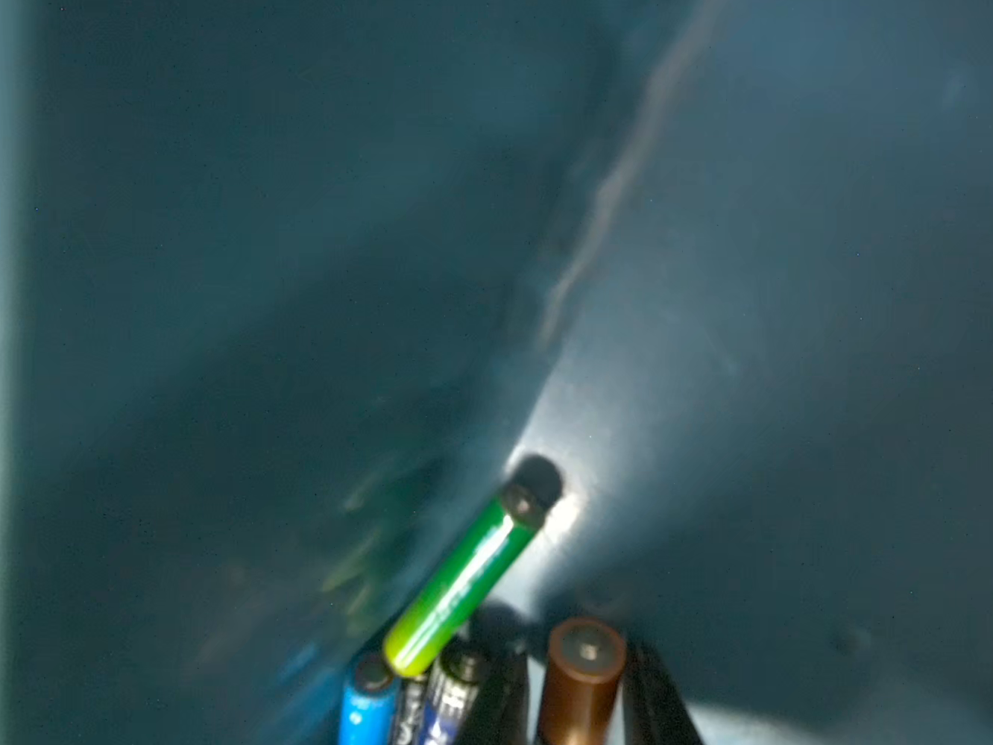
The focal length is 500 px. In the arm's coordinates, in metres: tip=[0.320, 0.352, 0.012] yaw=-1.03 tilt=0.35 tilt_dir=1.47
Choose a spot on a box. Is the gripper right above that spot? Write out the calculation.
Box: at (930, 257)
Where the gripper would land: (564, 679)
Error right in the image: about 0.049 m
Error up in the image: about 0.073 m
Image right, in the arm's axes = (cos(yaw), sin(yaw)) = (cos(-1.03), sin(-1.03)) = (0.515, -0.857)
Image up, in the arm's axes = (-sin(yaw), cos(yaw)) = (0.857, 0.515)
Move = error right * image right + error up * image up = 0.049 * (0.515, -0.857) + 0.073 * (0.857, 0.515) = (0.088, -0.004) m
Target = tip + move = (0.320, 0.352) + (0.088, -0.004) = (0.408, 0.348) m
Length of the move = sqrt(0.088^2 + (-0.004)^2) = 0.088 m
Lined up (within 0.02 m)? 0.088 >= 0.02, so no
